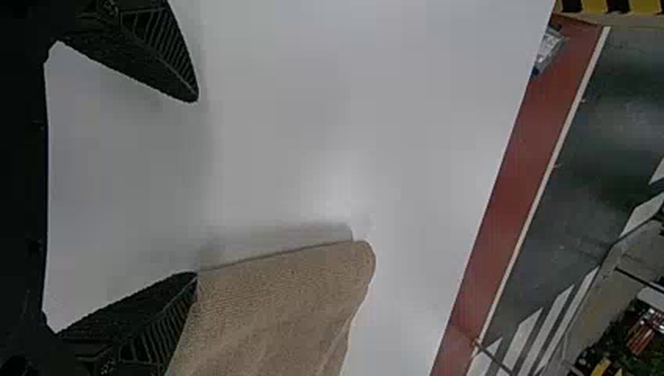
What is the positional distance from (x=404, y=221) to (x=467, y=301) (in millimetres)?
2698

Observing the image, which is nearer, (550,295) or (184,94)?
(184,94)

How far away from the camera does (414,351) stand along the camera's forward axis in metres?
0.510

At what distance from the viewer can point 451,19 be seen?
27.4 cm

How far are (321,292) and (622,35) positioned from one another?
320.0 cm

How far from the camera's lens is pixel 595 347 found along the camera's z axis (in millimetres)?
7120

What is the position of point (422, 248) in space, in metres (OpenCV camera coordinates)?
(0.105, 0.072, 0.396)

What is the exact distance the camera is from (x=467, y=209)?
0.418m

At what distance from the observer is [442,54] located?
0.284 meters

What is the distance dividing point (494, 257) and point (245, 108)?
2.863 meters

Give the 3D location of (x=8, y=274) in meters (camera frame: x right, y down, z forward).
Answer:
(-0.083, 0.023, 0.086)

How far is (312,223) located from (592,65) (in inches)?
112.78

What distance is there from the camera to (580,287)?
16.080ft

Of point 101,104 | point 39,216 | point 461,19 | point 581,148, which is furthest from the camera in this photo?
point 581,148

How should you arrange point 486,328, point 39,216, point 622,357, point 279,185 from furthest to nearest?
point 622,357 > point 486,328 > point 279,185 > point 39,216

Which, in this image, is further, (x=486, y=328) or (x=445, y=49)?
(x=486, y=328)

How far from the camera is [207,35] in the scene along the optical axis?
181 mm

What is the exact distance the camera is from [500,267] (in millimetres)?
2815

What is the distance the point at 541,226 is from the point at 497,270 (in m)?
0.627

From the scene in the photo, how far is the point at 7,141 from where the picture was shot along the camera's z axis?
84 mm

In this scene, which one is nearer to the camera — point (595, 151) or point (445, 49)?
point (445, 49)

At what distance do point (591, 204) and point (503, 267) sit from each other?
5.278 feet

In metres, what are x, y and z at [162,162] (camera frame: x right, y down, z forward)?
(-0.098, -0.014, 0.194)
